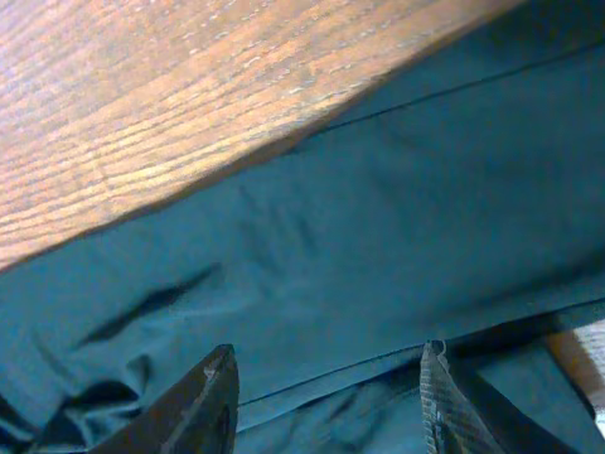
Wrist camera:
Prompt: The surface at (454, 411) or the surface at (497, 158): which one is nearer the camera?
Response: The surface at (454, 411).

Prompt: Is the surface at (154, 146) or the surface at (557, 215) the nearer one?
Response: The surface at (557, 215).

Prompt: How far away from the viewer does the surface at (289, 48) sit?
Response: ~19.1cm.

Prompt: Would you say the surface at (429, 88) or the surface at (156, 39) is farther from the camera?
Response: The surface at (156, 39).

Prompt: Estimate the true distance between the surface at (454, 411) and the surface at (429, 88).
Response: ~14.2cm.

